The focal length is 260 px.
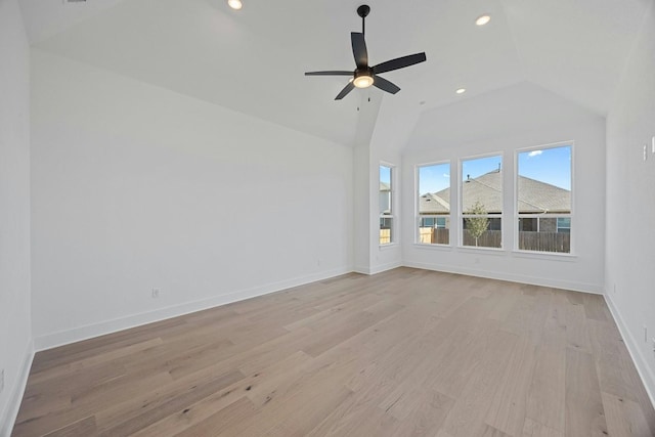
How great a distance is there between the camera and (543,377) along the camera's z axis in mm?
1996

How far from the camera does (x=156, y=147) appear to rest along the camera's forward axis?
3.11 m

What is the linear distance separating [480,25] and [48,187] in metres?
4.65

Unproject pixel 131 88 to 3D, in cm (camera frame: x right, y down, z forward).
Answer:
(-221, -146, 293)

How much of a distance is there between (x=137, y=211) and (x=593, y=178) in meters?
6.53

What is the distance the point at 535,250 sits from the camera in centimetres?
480

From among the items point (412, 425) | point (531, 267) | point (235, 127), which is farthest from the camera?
point (531, 267)

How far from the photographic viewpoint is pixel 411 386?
1.90m

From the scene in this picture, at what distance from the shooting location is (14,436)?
1.49 meters

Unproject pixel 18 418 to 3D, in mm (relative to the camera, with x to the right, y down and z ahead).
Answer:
(-1924, 1244, 1620)

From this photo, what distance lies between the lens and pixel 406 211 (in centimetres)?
637

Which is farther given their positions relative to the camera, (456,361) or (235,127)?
(235,127)

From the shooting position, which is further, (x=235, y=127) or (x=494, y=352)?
(x=235, y=127)

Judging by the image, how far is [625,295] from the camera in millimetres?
2682

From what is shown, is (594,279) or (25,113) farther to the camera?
(594,279)

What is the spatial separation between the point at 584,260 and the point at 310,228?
180 inches

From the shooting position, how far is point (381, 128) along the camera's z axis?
5129 mm

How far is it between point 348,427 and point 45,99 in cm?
376

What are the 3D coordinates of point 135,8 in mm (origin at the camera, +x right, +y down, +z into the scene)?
(-1768, -1933, 2395)

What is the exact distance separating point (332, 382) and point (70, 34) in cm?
381

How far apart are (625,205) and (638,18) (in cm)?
170

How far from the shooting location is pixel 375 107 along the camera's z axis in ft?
14.9

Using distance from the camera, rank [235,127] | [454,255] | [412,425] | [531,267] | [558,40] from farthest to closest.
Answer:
[454,255], [531,267], [235,127], [558,40], [412,425]
